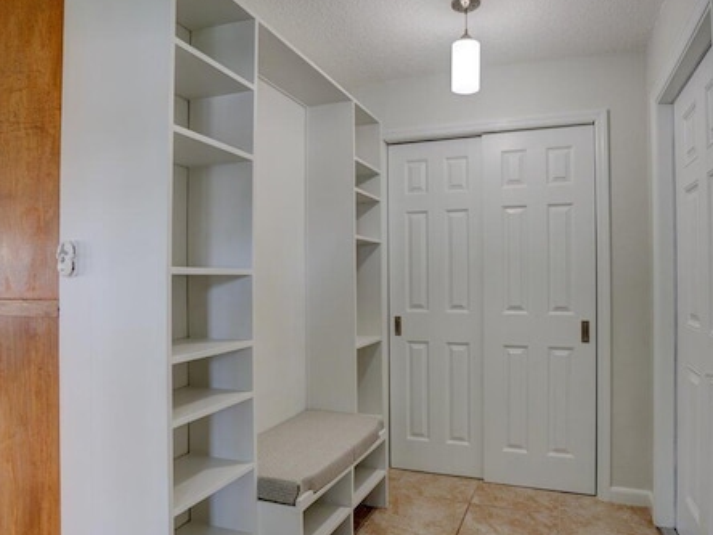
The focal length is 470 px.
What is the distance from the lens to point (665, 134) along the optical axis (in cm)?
212

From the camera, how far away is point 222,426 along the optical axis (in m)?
1.75

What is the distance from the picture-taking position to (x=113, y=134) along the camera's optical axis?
4.84 ft

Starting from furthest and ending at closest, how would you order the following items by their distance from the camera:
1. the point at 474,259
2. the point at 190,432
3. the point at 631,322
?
the point at 474,259 → the point at 631,322 → the point at 190,432

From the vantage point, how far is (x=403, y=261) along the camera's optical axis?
2.97 metres

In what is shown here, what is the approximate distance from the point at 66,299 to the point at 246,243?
1.83 feet

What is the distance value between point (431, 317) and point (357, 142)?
1.20 metres

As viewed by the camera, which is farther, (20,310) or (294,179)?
(294,179)

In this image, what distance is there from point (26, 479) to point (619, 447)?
262cm

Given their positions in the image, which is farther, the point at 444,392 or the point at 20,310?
the point at 444,392

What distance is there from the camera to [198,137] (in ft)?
4.92

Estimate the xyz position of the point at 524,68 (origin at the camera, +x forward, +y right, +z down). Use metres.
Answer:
(2.63, 0.99, -1.16)

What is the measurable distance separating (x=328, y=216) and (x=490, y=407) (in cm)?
147

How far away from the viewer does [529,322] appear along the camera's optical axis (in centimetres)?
262

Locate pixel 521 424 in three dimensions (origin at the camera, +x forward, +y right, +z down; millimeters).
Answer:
(2647, 976, 927)

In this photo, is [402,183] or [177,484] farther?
[402,183]

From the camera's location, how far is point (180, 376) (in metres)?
1.82

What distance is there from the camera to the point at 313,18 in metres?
2.30

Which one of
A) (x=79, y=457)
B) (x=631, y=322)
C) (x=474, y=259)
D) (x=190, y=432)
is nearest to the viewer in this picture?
(x=79, y=457)

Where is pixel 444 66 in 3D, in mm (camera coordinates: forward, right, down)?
(2748, 534, -1203)

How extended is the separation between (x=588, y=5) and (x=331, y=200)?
154 cm

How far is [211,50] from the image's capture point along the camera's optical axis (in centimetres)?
178

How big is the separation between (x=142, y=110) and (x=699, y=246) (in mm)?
2064
